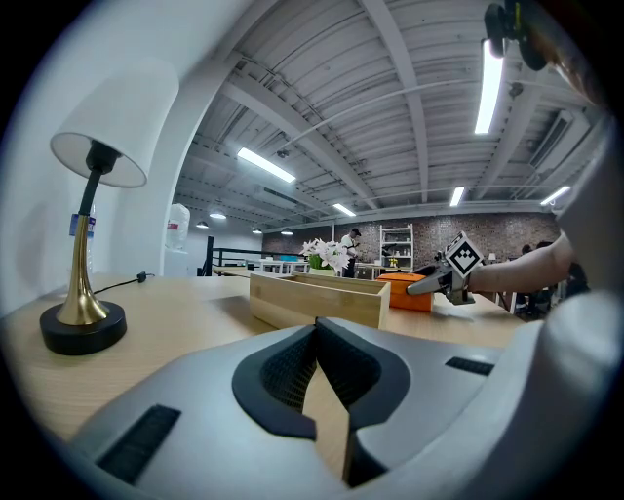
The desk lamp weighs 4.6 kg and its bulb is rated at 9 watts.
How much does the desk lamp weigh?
The desk lamp weighs 4.6 kg.
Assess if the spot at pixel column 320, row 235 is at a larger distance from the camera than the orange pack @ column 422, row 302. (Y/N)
Y
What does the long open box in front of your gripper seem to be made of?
It seems to be made of light-coloured wood.
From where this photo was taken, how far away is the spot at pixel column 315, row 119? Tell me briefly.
Looks like 170 cm.
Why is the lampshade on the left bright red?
The lampshade isn't red; it is white.
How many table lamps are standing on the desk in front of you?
One lamp.
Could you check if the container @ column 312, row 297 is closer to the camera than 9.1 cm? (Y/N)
N
